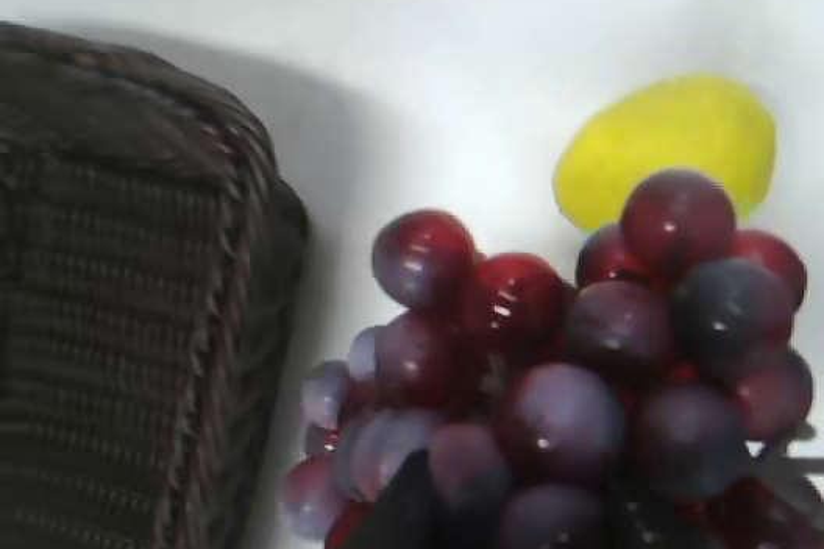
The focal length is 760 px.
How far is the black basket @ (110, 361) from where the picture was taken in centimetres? about 38.5 centimetres
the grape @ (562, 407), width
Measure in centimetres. about 1.7 centimetres
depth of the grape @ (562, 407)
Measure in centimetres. about 10.2 centimetres
